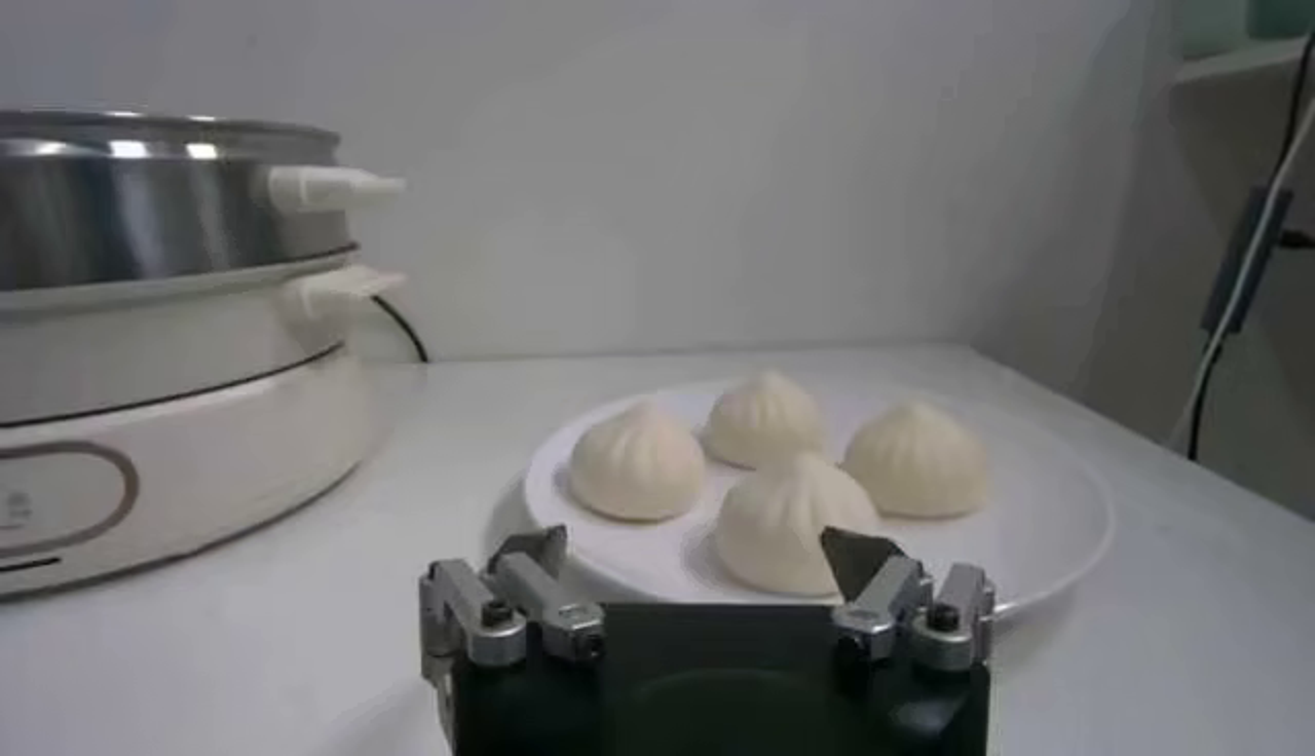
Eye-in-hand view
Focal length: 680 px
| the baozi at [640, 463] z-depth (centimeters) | 35.9 |
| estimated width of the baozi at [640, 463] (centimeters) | 7.5 |
